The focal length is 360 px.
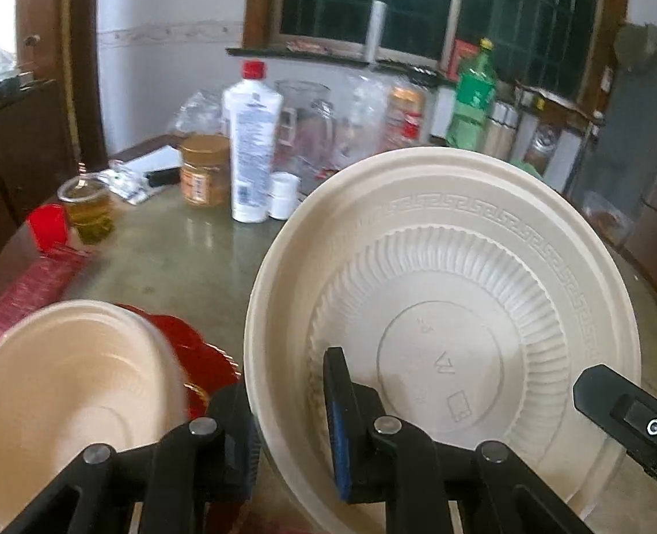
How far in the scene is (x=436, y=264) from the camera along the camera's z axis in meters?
0.144

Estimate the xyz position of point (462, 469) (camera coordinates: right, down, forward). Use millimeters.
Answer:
(31, 45, 67)

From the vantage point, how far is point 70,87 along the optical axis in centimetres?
108.5

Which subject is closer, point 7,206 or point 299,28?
point 7,206

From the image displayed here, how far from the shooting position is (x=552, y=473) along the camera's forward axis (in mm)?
94

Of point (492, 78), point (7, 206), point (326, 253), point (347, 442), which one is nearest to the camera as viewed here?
point (347, 442)

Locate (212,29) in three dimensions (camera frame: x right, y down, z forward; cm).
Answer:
(-49.3, -106.6, 126.2)

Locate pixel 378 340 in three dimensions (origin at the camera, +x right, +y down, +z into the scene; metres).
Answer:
(0.019, 0.028, 0.133)

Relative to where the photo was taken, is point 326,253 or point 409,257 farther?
point 409,257

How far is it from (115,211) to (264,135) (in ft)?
0.817

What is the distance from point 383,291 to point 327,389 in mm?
54

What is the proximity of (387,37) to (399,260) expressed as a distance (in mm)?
1684

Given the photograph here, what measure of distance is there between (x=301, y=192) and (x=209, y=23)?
1.342 metres

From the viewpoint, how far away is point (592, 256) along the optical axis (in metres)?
0.112

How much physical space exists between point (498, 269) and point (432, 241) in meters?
0.033

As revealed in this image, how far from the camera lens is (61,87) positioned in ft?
3.176

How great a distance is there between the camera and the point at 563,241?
0.396 feet

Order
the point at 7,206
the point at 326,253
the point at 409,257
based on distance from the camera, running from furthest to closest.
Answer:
the point at 7,206 > the point at 409,257 > the point at 326,253

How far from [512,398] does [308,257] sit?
102 mm

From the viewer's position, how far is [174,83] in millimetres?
1406

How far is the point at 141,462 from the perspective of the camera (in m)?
0.063

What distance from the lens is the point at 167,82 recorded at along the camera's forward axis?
1400 mm

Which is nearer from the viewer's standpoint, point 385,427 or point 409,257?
point 385,427
